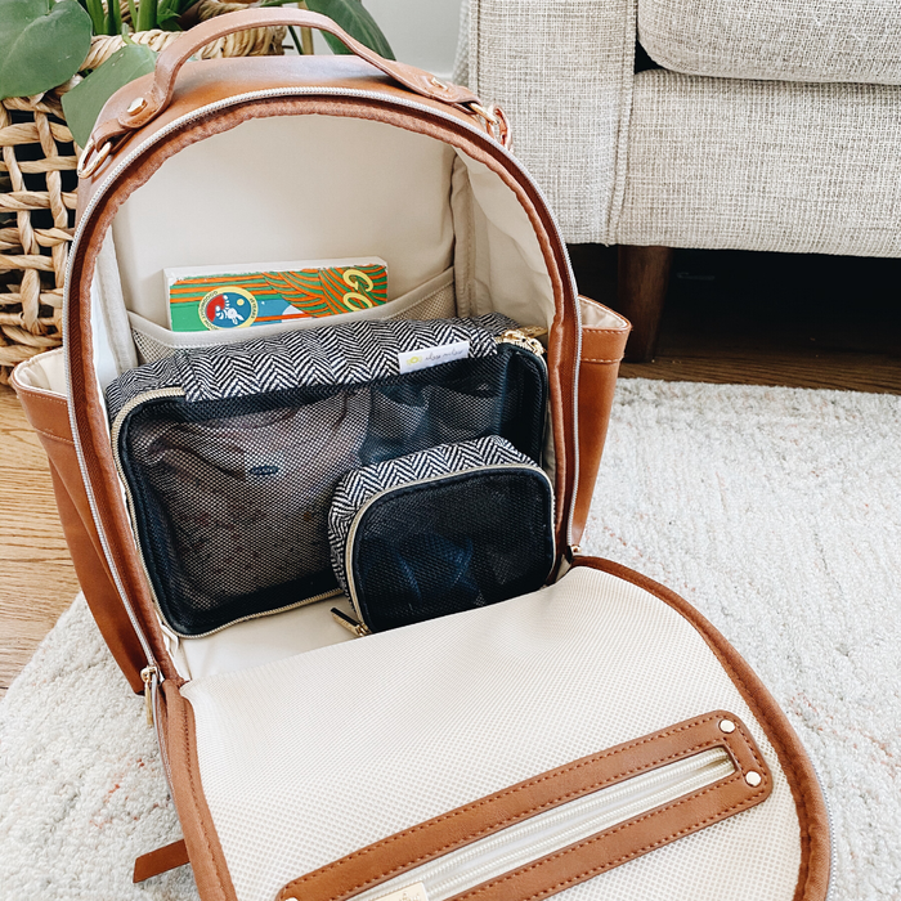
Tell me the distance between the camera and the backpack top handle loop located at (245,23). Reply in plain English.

Somewhere near 52.1 cm.

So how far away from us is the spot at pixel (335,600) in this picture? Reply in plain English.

Looks like 65.4 cm.

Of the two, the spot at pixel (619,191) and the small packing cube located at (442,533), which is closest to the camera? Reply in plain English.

The closer one is the small packing cube located at (442,533).

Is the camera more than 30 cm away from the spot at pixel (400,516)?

yes

